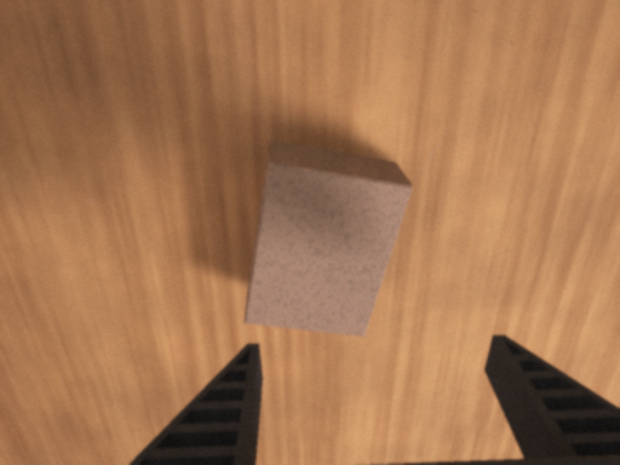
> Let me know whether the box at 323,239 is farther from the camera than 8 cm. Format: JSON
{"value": true}
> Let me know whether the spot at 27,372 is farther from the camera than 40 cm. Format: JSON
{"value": false}
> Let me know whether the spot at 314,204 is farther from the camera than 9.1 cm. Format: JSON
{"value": true}
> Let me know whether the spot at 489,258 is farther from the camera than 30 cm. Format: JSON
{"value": false}
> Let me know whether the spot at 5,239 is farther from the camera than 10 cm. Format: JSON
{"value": true}
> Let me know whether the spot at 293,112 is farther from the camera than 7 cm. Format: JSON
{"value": true}
